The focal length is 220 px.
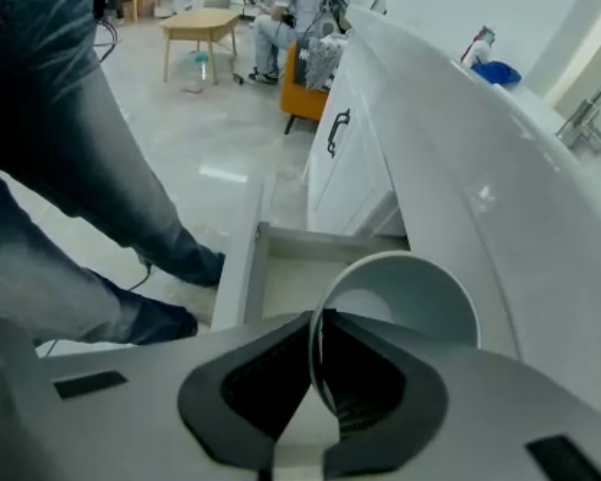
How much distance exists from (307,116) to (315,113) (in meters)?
0.055

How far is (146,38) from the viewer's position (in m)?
1.727

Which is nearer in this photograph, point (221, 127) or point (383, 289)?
point (383, 289)

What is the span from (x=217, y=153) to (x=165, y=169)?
0.277 metres

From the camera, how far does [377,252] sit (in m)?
0.289

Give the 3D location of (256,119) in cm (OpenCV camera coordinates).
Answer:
(-29.8, -76.6, 124.8)

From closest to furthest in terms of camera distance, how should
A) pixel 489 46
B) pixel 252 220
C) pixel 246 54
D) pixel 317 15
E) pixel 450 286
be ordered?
pixel 450 286, pixel 252 220, pixel 489 46, pixel 317 15, pixel 246 54

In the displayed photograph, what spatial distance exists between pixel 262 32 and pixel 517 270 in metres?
1.956

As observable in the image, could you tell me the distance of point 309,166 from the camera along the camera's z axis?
898 millimetres

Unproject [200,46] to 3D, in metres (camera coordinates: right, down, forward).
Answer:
(-1.135, -1.984, 1.666)

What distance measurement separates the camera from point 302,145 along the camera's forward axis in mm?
1199

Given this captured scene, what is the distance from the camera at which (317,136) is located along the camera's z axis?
82.6cm

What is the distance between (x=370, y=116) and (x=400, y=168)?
0.513 feet

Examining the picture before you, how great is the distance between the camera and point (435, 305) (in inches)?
4.50

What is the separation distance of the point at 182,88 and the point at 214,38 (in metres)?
0.441

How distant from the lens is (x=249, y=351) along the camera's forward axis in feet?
0.246

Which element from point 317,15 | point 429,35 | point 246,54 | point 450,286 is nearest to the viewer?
point 450,286

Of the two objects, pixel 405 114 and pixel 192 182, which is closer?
pixel 405 114

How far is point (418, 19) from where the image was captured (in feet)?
2.537

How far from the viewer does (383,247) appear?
28.3 centimetres

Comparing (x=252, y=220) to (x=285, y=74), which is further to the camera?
(x=285, y=74)

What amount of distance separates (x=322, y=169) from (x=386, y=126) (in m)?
0.393

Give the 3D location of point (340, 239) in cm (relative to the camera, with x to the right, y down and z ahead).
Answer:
(5.0, -0.1, 27.4)
